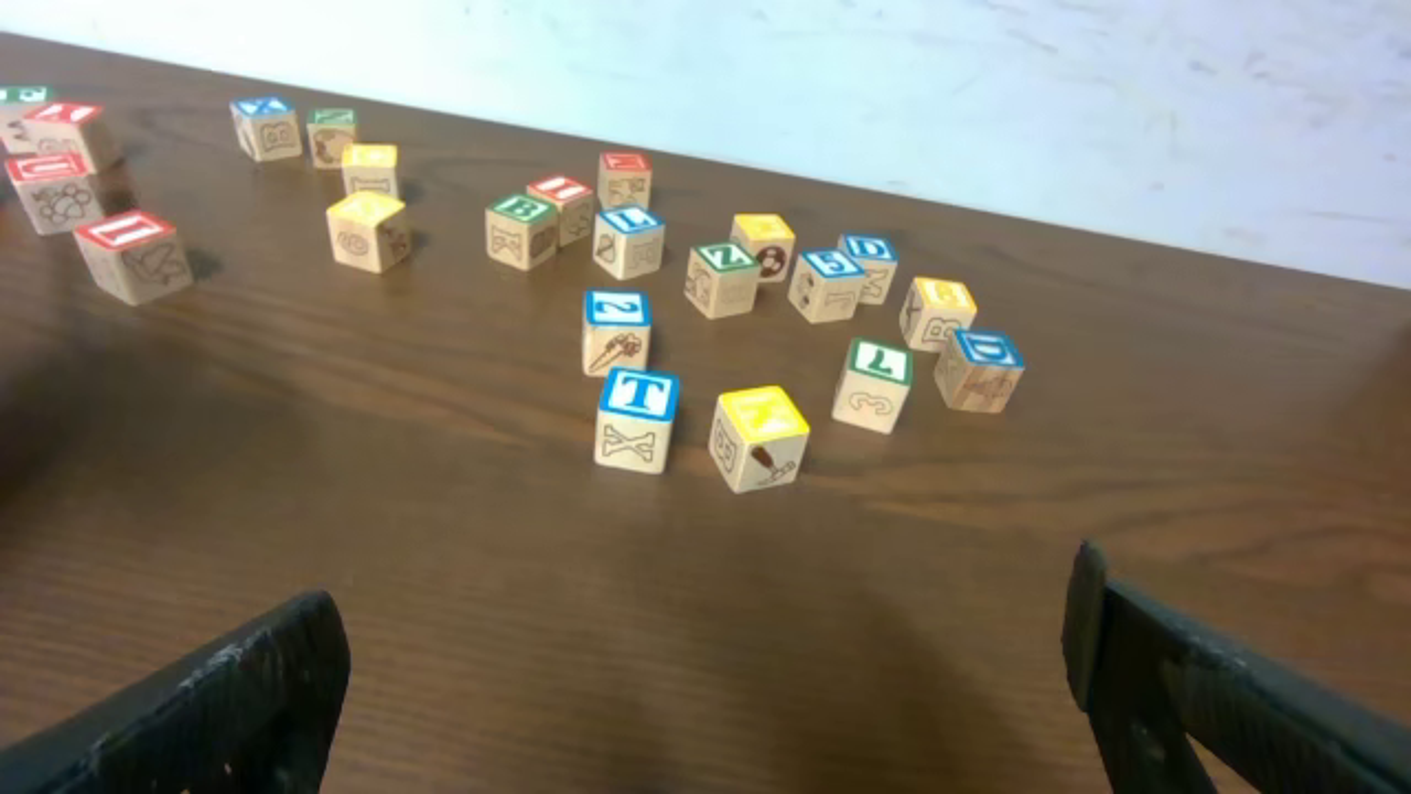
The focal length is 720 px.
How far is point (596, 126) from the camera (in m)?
0.570
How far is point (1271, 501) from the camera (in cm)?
34.0
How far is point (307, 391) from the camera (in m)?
0.307
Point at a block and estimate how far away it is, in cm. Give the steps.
Position in the image: (757, 428)
Opposite edges: (709, 447), (807, 428)
Apparent span = √((807 - 709)² + (447 - 428)²) = 100 px
True span ≈ 4.3 cm
Distance = focal length · true span / apparent span = 720 · 4.3 / 100 = 31.0 cm
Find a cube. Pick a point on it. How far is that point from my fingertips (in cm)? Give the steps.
Where the fingertips would meet: pixel (697, 656), depth ≈ 9.5 cm
Cube: pixel (128, 243), depth ≈ 32.2 cm
Ahead = object depth - fingertip depth = 32.2 - 9.5 = 22.7 cm
Right of the fingertips ≈ -25.9 cm
Down from the fingertips ≈ -10.3 cm
Straight-line distance = √(ahead² + right² + down²) = √(22.7² + (-25.9)² + (-10.3)²) = 35.9 cm
